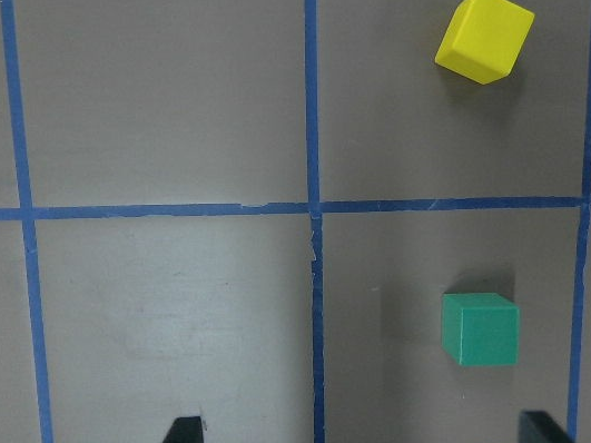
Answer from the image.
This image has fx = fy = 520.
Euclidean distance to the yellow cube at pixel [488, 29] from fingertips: 33 cm
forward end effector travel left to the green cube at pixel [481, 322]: 25 cm
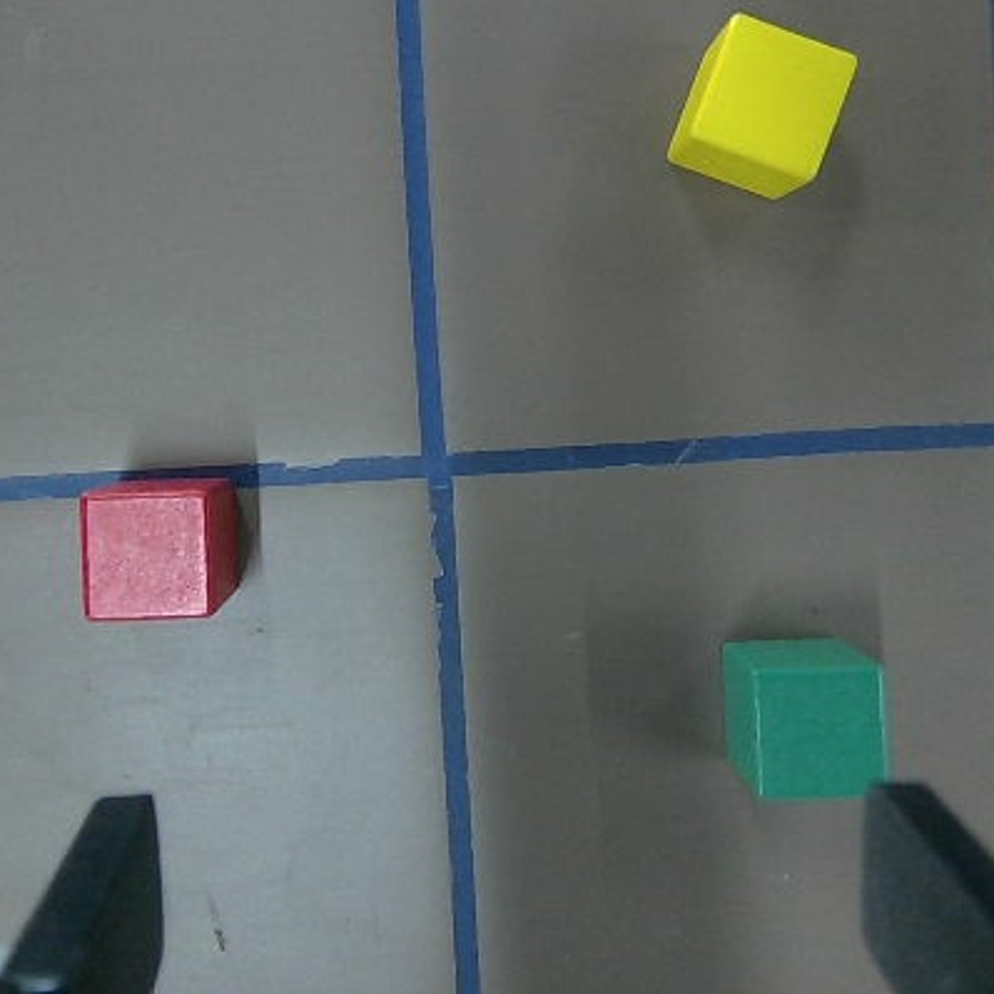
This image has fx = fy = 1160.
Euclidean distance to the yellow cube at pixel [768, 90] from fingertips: 34 cm
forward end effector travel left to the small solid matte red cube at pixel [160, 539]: 27 cm
